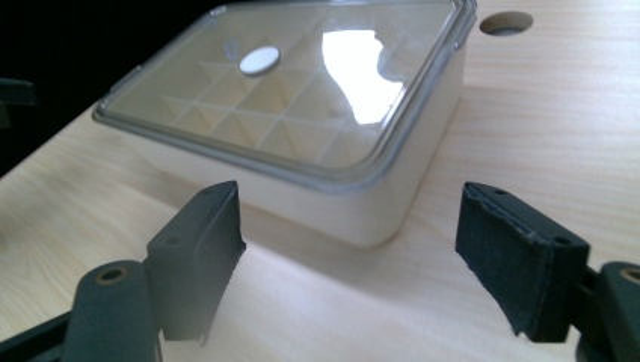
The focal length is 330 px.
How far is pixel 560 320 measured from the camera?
0.227 feet

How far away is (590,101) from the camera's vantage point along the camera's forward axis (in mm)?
249

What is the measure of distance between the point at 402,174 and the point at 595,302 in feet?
0.442

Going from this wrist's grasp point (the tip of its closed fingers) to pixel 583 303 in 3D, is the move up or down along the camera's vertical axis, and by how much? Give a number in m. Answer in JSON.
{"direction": "down", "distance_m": 0.018}

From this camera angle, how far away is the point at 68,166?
1.398 ft

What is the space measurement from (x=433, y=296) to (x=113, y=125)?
28.5cm

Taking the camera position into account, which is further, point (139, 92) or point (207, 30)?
point (207, 30)

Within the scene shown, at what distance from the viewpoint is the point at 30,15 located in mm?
688

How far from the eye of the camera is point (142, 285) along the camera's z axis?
0.198 ft

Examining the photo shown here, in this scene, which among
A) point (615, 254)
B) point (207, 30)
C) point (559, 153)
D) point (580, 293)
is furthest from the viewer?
point (207, 30)

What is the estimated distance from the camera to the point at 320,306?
0.209 metres

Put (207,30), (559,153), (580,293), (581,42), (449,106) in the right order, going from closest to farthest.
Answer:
(580,293)
(559,153)
(449,106)
(581,42)
(207,30)

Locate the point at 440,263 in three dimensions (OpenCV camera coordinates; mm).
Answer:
(76, 52, 205)

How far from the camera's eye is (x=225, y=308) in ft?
0.747

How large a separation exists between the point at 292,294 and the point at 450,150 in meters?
0.163

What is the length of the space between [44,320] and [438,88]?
1.169 feet

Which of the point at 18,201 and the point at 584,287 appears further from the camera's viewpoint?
the point at 18,201

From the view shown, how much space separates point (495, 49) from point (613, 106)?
0.118m

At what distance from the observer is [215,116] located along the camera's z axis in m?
0.298

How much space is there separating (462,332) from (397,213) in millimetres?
76

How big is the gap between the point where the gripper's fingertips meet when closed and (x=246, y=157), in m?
0.106

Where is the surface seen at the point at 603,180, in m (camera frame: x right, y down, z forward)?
(0.182, 0.000, 0.209)

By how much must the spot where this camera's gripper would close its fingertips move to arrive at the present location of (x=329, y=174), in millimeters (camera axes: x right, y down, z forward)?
(-3, -10, 62)

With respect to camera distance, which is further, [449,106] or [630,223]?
[449,106]

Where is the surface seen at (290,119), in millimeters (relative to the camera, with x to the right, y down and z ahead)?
(-22, -47, 252)

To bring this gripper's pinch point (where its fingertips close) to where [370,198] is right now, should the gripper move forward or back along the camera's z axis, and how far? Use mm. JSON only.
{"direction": "forward", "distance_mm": 67}

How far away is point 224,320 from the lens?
0.222 meters
